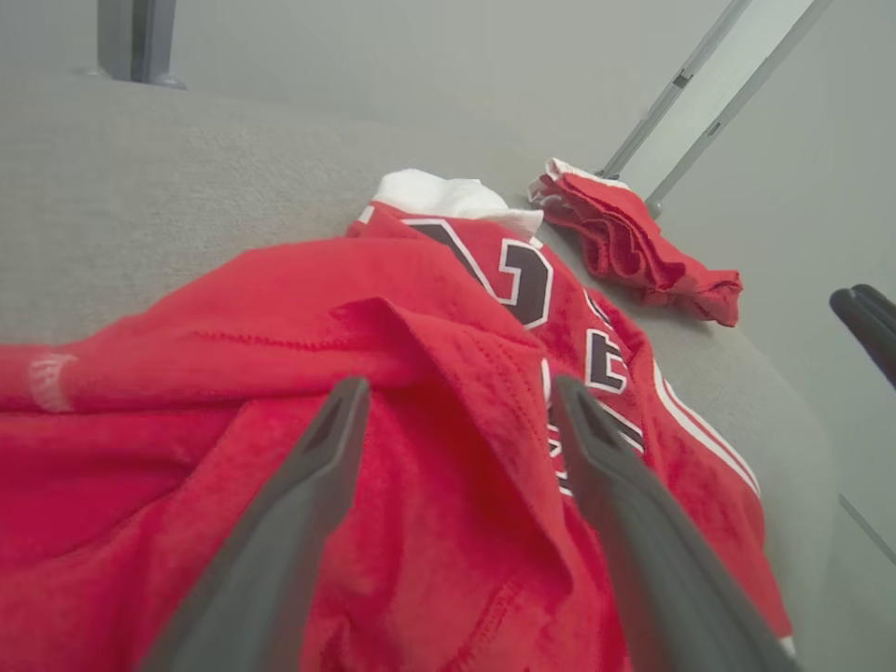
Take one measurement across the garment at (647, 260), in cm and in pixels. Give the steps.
True span ≈ 20.7 cm
Edge pixels: (540, 176), (732, 326)
Span in pixels = √((732 - 540)² + (326 - 176)²) = 244 px
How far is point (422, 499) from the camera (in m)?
0.122
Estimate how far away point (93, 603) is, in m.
0.088
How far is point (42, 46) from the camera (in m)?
0.409
